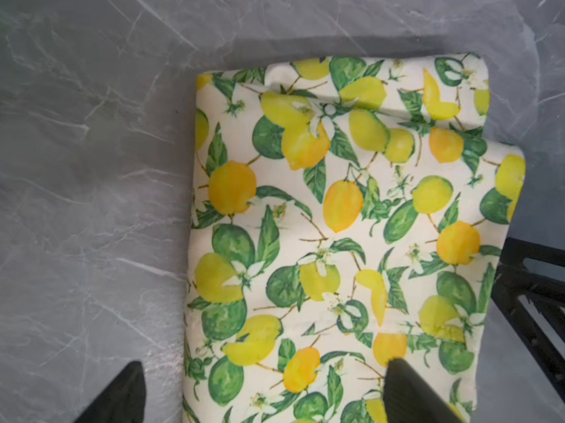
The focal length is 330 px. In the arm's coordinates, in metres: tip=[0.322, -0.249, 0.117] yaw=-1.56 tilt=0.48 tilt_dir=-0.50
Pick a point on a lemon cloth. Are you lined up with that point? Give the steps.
Lemon cloth: at (356, 192)
Where the gripper would land: (231, 296)
Offset right in the picture ≈ 0.062 m
Offset up in the picture ≈ 0.046 m
Picture right, in the arm's axes = (cos(yaw), sin(yaw)) = (cos(-1.56), sin(-1.56)) = (0.011, -1.000)
Picture up, in the arm's axes = (-sin(yaw), cos(yaw)) = (1.000, 0.011)
Move = offset right × picture right + offset up × picture up = 0.062 × (0.011, -1.000) + 0.046 × (1.000, 0.011) = (0.047, -0.061) m
Target = tip + move = (0.322, -0.249) + (0.047, -0.061) = (0.369, -0.310) m
Length of the move = √(0.047² + (-0.061)²) = 0.077 m
Lined up (within 0.02 m)? 0.077 ≥ 0.02, so no
